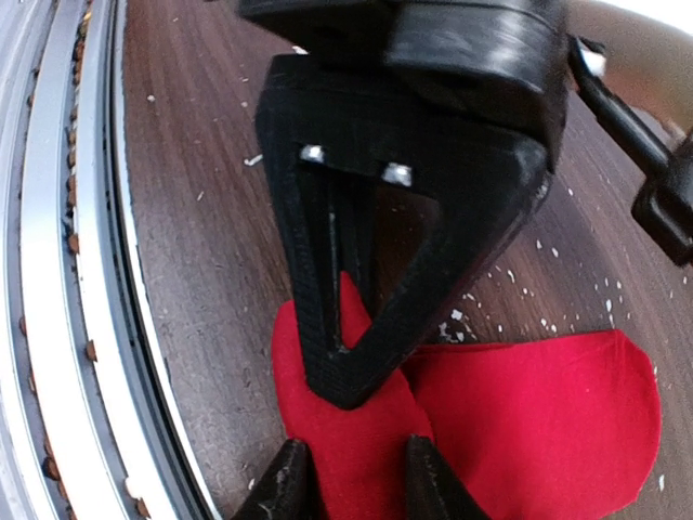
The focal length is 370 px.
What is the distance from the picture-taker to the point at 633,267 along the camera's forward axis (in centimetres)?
15.9

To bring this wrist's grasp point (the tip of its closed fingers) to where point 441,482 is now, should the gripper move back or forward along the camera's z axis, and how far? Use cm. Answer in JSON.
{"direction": "back", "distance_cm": 2.5}

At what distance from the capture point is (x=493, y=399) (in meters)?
0.11

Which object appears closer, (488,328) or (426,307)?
(426,307)

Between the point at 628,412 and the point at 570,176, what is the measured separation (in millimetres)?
123

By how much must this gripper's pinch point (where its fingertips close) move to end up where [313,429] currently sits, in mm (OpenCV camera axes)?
(-12, -8, 0)

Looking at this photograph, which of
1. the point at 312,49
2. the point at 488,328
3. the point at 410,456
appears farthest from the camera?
the point at 488,328

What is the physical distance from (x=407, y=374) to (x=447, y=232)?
6.3 cm

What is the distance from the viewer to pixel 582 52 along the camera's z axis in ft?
0.20

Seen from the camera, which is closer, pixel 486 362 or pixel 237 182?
pixel 486 362

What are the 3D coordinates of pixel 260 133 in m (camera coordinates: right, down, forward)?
(-0.022, -0.029, 0.082)

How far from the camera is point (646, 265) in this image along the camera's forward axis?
0.531ft

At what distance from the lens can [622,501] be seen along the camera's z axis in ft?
0.32

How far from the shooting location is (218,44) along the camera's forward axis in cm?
16.4

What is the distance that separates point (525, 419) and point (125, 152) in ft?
0.62

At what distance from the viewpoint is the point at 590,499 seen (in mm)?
100

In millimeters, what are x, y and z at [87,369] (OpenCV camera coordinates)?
(-91, 39, 101)

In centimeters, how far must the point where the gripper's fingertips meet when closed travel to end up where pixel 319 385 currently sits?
2.3

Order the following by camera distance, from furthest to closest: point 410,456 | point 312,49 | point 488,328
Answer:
1. point 488,328
2. point 410,456
3. point 312,49

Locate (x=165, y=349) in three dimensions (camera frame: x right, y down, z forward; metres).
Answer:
(-0.062, 0.031, 0.110)

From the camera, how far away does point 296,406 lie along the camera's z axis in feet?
0.32

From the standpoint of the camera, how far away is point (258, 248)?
0.13 metres

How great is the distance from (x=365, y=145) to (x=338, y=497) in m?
0.09

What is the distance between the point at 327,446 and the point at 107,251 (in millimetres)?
104

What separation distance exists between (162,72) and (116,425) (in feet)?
0.52

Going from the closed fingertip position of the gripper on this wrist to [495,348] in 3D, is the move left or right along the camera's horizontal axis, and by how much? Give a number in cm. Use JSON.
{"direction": "right", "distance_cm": 4.9}

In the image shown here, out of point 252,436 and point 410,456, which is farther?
point 252,436
